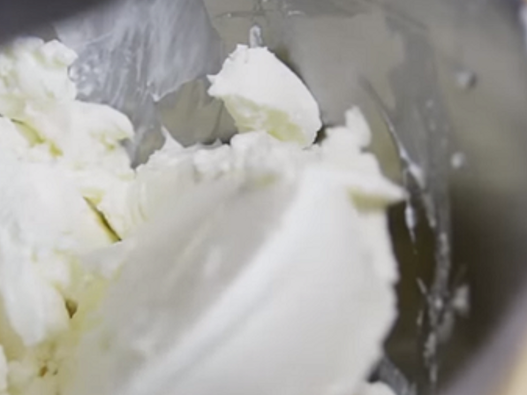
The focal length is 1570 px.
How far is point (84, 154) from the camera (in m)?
0.459
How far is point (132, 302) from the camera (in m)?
0.396
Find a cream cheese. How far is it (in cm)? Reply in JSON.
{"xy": [266, 96], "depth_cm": 43.5}
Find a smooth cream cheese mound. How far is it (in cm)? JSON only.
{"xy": [246, 281], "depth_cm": 37.1}
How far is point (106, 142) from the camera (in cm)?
46.5
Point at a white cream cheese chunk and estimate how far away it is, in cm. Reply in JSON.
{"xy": [24, 220], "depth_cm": 43.0}
